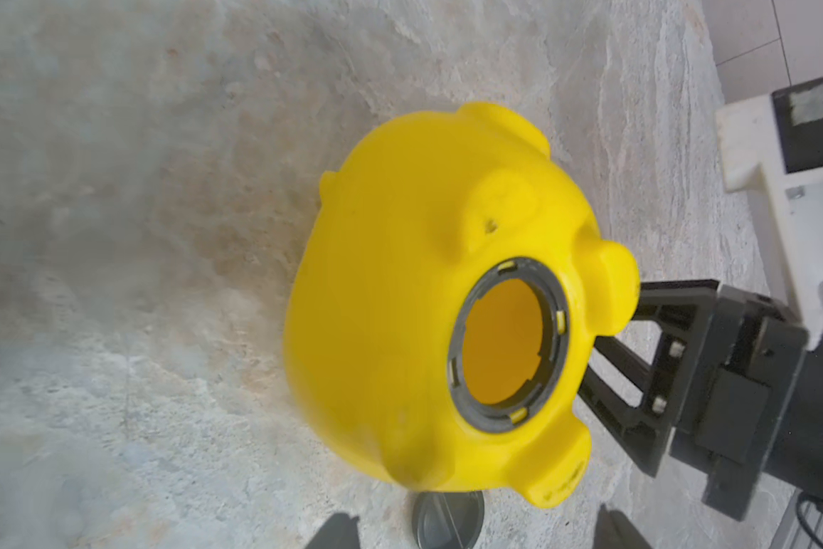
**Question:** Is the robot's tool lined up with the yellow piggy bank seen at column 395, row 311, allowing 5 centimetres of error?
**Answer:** yes

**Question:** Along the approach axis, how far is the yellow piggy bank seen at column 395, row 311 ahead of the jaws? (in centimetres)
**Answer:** 3.5

